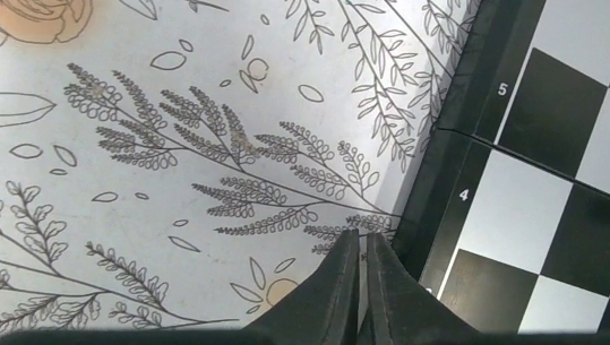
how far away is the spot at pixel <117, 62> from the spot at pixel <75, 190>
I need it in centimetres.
Approximately 3.5 centimetres.

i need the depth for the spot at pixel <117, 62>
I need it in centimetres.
Its depth is about 13.5 centimetres.

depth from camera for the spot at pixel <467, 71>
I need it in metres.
Its depth is about 0.142 metres.

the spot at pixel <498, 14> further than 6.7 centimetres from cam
yes

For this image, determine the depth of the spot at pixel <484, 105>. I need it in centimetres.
13.7 centimetres.

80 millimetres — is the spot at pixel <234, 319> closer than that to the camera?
no

